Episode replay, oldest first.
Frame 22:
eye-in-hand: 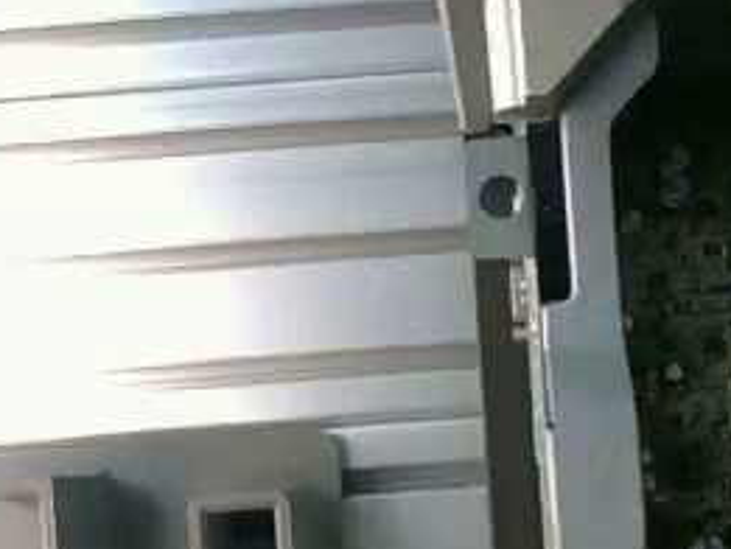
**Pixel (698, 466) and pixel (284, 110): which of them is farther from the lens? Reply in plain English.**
Comparing pixel (698, 466) with pixel (284, 110), the object at greater depth is pixel (284, 110).

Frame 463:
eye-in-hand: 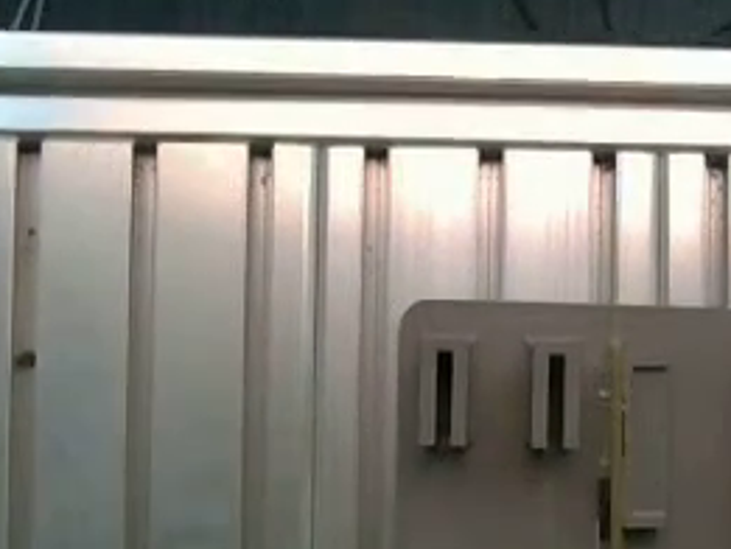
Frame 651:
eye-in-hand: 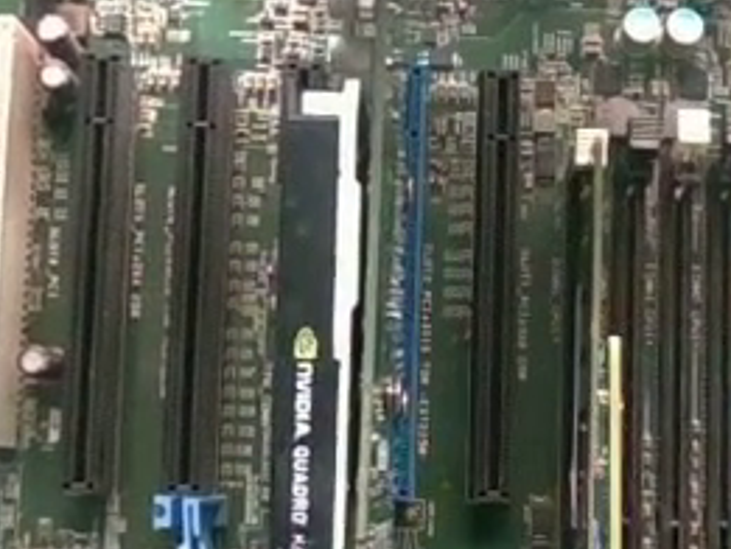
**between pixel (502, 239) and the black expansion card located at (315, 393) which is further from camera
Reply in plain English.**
Between pixel (502, 239) and the black expansion card located at (315, 393), the one lying at greater depth is pixel (502, 239).

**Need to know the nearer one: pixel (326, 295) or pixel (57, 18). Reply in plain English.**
Measured from the camera, the closer of pixel (326, 295) and pixel (57, 18) is pixel (326, 295).

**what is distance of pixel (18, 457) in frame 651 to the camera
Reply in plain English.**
Judging by eye, pixel (18, 457) in frame 651 is 23.7 centimeters from the camera.

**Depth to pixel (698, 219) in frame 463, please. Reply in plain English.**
The estimated depth of pixel (698, 219) in frame 463 from the camera is 38.2 centimeters.

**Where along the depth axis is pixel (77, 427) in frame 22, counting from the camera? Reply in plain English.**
The picture puts pixel (77, 427) in frame 22 at a depth of 38.7 centimeters.

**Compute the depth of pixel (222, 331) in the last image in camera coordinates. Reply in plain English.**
The distance between the camera and pixel (222, 331) in the last image comes out to 23.5 centimeters.

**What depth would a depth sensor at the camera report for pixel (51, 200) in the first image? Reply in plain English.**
Judging by eye, pixel (51, 200) in the first image is 40.0 centimeters from the camera.

